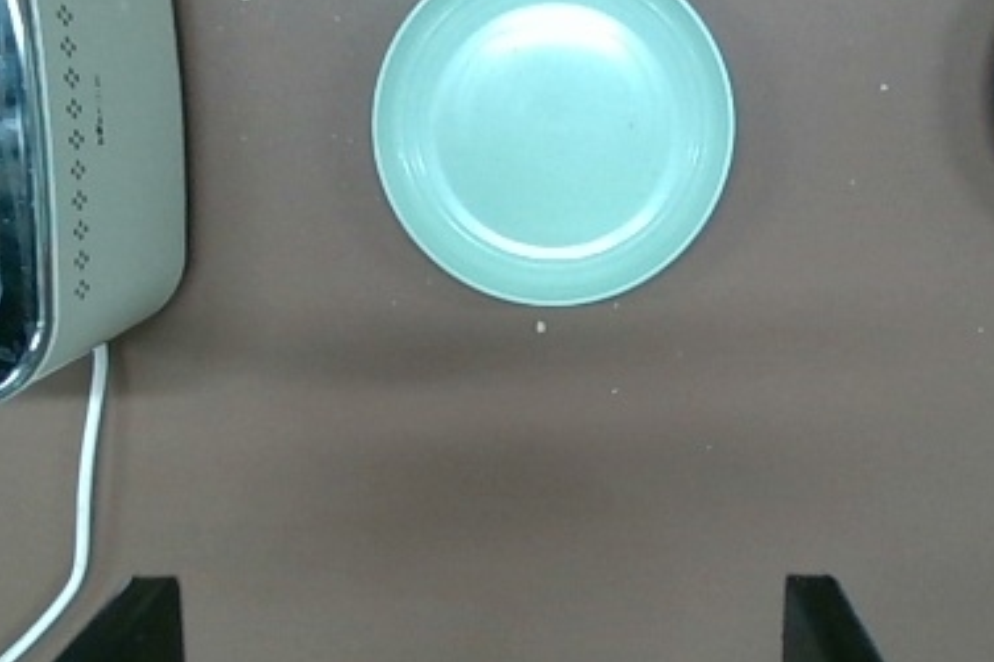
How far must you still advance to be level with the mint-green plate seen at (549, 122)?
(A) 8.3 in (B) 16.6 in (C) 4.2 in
(B) 16.6 in
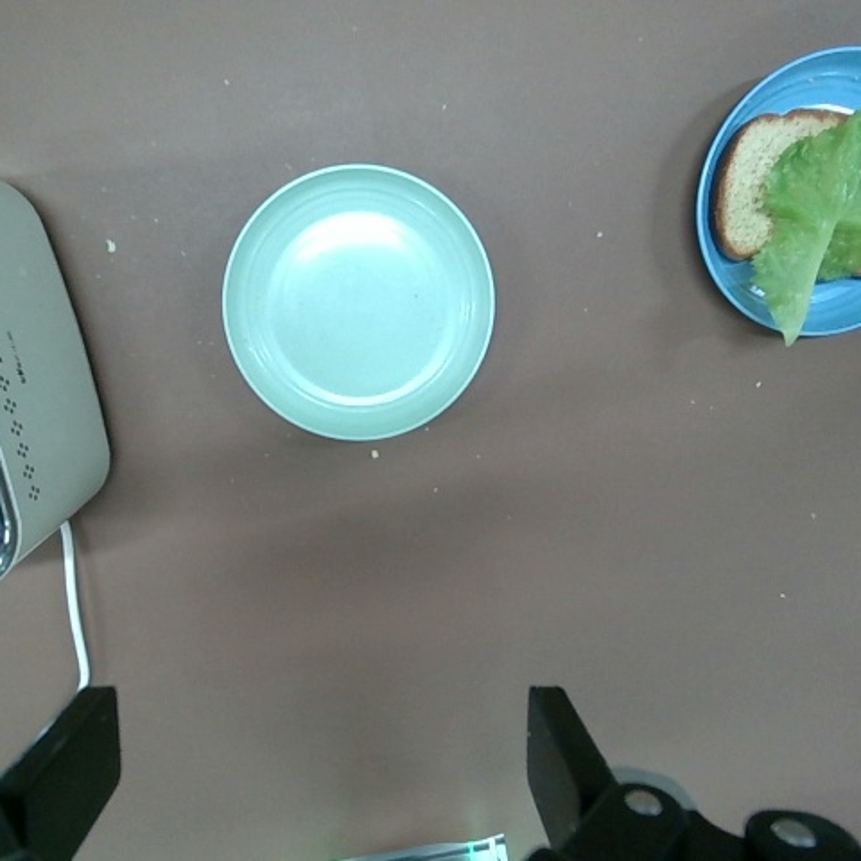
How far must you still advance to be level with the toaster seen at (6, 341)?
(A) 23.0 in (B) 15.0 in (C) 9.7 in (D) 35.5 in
(C) 9.7 in
